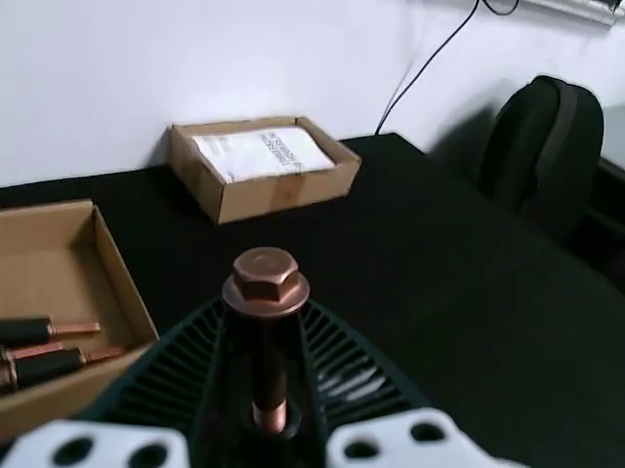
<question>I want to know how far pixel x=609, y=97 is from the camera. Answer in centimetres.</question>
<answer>132.3 cm.</answer>
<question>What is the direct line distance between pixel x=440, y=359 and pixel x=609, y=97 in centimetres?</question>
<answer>133.2 cm.</answer>
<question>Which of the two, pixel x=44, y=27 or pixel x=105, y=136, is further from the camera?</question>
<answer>Pixel x=105, y=136.</answer>
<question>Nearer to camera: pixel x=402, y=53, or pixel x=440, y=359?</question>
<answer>Pixel x=440, y=359.</answer>
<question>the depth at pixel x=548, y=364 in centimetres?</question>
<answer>40.6 cm.</answer>
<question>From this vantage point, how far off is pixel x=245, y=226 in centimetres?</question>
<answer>44.5 cm.</answer>
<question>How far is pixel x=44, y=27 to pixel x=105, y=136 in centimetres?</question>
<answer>10.7 cm.</answer>
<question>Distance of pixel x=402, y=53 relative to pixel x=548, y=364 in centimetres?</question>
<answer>44.0 cm.</answer>
